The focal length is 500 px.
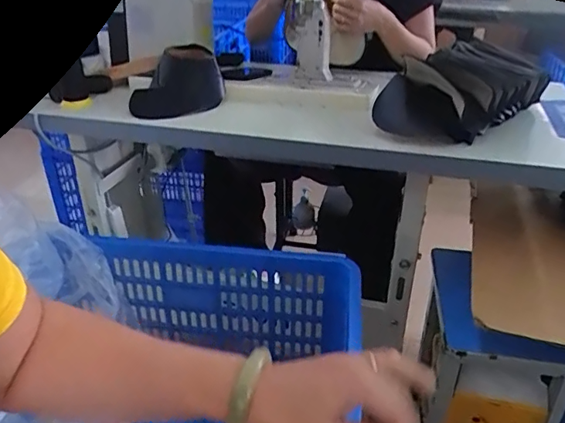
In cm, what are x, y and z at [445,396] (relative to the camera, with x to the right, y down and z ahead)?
(30.2, 34.2, 91.6)

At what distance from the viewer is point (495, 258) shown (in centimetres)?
101.0

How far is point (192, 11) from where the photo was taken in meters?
1.071

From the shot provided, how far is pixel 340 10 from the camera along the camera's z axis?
3.823ft

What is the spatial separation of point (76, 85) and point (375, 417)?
93.2 cm

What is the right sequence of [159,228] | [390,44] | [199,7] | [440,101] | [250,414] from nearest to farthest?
[250,414] → [440,101] → [199,7] → [390,44] → [159,228]

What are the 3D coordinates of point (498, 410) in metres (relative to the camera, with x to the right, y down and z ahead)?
(0.396, 0.365, 0.907)

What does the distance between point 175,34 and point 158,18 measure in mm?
69

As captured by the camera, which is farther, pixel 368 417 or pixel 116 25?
pixel 116 25

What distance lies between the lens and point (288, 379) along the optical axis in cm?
34.5

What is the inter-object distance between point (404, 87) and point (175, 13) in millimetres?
521

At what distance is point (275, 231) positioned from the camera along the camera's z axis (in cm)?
173.6

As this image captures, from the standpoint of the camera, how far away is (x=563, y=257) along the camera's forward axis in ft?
2.905

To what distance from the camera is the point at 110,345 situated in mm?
376

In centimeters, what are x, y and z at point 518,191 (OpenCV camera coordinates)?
(41.7, -3.5, 87.7)

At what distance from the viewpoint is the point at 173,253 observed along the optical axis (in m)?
0.871

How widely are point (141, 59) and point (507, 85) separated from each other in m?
0.773

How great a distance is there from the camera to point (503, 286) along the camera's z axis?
1025mm

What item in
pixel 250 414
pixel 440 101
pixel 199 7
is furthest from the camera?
pixel 199 7

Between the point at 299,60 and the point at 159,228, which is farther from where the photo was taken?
the point at 159,228

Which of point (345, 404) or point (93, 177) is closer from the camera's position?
point (345, 404)

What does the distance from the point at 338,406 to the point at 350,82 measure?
3.001ft

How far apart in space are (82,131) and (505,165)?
2.878 ft
